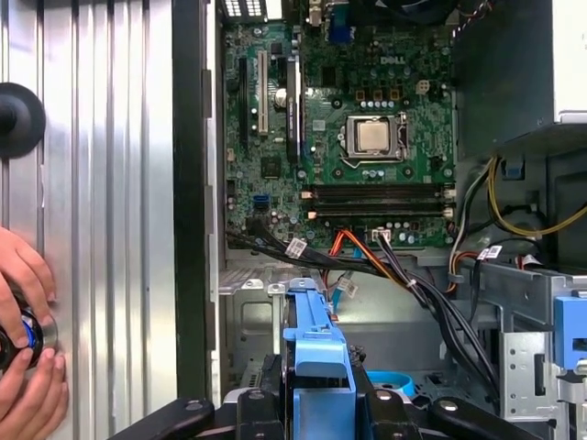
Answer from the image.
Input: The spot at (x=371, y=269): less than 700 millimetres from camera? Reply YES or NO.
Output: YES.
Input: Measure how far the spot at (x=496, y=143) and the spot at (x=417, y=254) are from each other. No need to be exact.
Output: Estimated: 14 centimetres.
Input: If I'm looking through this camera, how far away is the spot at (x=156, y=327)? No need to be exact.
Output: About 40 centimetres.
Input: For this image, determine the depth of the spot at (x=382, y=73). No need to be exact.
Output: 39 centimetres or so.
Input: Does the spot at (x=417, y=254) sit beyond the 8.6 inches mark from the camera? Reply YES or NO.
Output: YES.
